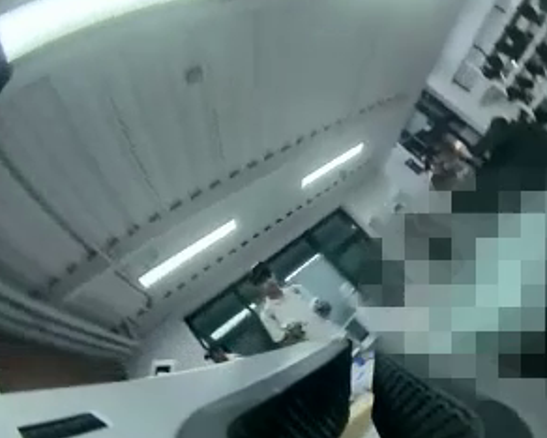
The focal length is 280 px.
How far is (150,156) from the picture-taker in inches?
89.76

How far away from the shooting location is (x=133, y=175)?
7.575 ft

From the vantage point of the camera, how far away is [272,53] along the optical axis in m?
2.116

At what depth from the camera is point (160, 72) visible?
180.4 cm

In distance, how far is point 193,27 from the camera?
1668 millimetres

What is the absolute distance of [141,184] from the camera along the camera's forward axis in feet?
7.950

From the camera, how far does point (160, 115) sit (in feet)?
6.775

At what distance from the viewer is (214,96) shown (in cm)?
219.2

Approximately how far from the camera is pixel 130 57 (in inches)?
63.48
